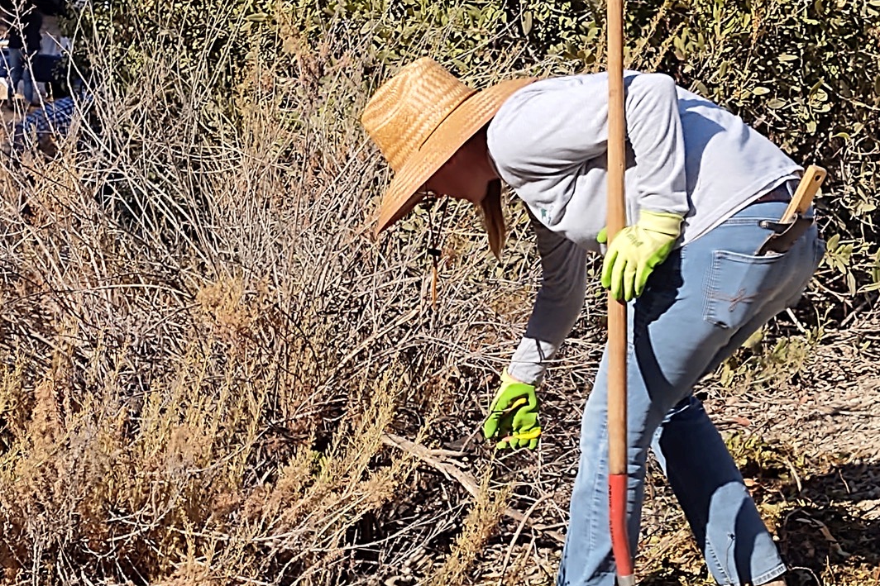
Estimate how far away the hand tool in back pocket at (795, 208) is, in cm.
285.0
